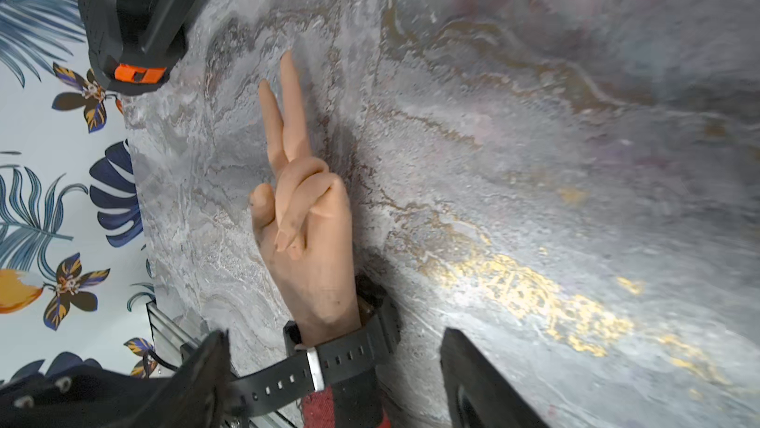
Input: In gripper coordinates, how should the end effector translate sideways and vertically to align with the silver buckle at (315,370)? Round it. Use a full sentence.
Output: It's 0.01 m to the left and 0.09 m down in the gripper's frame.
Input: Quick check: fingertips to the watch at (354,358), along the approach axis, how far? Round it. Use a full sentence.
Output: The remaining forward travel before the fingers are even with the watch at (354,358) is 0.06 m.
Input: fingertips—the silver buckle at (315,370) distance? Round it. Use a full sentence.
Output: The distance separating the silver buckle at (315,370) from the fingertips is 0.11 m.
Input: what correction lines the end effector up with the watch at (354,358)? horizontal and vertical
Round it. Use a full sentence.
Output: To center the watch at (354,358) on the tool axis, the gripper moves 0.01 m to the right and 0.09 m down.
